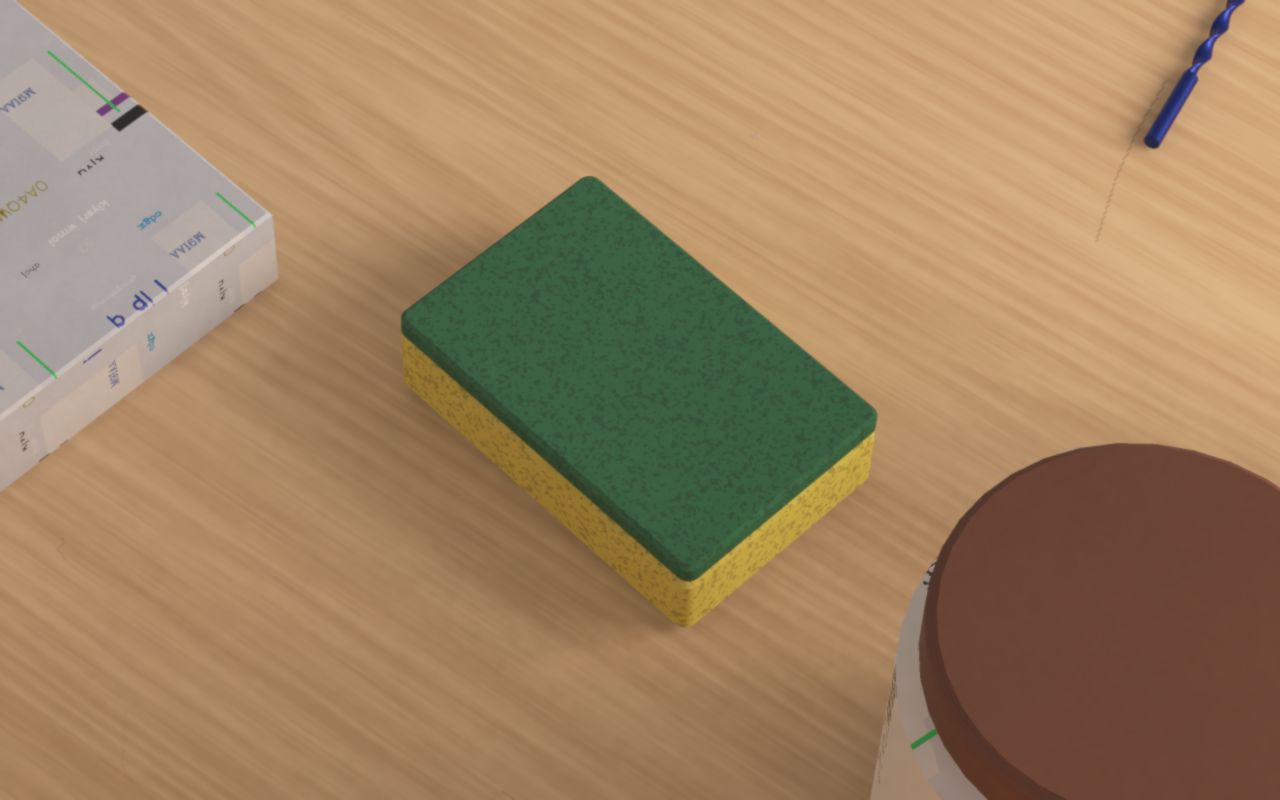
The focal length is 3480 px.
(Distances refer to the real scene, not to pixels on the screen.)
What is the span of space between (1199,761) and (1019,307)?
0.203 meters

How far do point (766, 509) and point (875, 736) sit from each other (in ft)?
0.171

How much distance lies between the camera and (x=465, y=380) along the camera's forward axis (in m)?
0.741

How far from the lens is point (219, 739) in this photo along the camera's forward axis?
2.356ft

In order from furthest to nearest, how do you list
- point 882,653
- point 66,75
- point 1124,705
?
point 66,75
point 882,653
point 1124,705

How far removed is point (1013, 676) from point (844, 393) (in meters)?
0.142

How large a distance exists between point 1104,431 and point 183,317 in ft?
0.669

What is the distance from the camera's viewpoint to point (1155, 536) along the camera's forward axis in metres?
0.627

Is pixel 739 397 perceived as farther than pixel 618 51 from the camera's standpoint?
No

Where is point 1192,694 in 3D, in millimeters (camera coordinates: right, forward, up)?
(97, 609, -51)

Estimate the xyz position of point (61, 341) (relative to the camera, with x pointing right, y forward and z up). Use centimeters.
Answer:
(-12.3, 74.3, 1.2)

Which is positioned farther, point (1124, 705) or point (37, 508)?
point (37, 508)

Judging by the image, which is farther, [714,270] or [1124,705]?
[714,270]

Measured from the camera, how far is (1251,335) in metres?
0.784

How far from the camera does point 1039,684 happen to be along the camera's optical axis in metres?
0.609

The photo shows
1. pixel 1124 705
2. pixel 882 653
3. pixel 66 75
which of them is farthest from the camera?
pixel 66 75

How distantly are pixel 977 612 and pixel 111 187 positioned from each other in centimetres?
24.6

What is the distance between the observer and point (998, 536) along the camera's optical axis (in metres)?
0.626

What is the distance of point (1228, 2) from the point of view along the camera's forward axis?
0.836m

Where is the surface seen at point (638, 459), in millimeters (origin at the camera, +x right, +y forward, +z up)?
(0, 729, -12)

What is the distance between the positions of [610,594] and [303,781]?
0.255 feet

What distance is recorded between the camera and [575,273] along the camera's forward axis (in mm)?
756

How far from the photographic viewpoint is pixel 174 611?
0.735 metres
